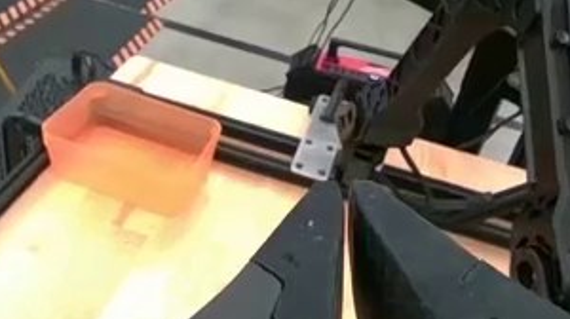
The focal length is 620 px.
Query: I'm wondering whether the orange bin is less wide than 3 inches. Write 1 for yes and 0 for no.
Result: 0
Query: How long is the orange bin from one end to the other? Use inches. Answer in a sentence.
Result: Measured along its longest side, the orange bin is about 7.7 inches.
